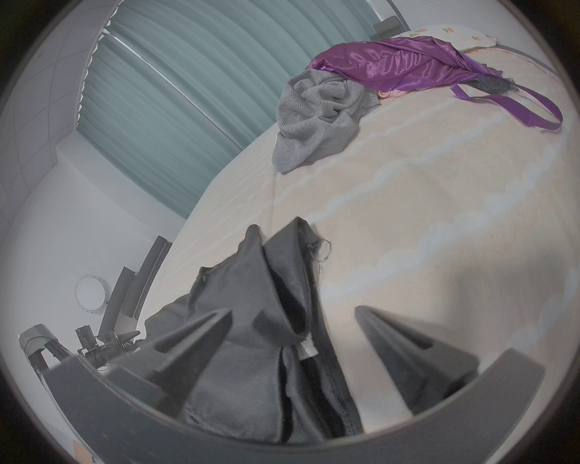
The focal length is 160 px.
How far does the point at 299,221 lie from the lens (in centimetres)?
14.8

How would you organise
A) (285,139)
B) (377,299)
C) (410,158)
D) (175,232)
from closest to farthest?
(377,299) < (410,158) < (285,139) < (175,232)

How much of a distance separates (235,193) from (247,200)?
131mm

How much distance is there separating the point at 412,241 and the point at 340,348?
82 mm

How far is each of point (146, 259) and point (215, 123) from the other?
1871 mm

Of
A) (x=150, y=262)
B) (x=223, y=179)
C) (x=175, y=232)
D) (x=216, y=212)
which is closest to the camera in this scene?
(x=216, y=212)

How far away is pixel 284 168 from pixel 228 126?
145.5cm

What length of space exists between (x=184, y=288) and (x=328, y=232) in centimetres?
34.8

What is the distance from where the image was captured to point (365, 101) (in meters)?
0.211

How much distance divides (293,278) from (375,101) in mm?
324

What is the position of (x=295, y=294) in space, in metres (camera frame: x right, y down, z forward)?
(0.005, 0.049, 0.117)

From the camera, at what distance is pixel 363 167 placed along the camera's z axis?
151 millimetres

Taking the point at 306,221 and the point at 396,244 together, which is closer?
the point at 396,244

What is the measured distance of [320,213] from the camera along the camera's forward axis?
157 mm

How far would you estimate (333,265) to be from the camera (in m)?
0.117

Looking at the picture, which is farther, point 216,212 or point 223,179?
point 223,179

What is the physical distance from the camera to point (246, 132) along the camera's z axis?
4.271ft

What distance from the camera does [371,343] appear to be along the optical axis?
70mm

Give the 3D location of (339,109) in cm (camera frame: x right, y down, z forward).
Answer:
(7.5, -18.3, 19.2)

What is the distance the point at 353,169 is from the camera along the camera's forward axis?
160mm

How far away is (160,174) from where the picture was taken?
164.3 centimetres

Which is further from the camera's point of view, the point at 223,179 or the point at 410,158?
the point at 223,179

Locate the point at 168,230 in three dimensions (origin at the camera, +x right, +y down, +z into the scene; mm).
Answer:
(-1805, -16, 1975)
